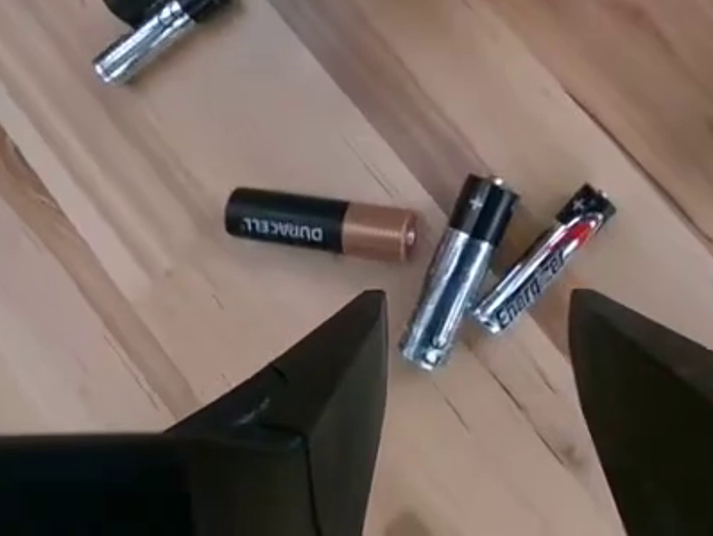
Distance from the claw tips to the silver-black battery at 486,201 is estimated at 39 millimetres.
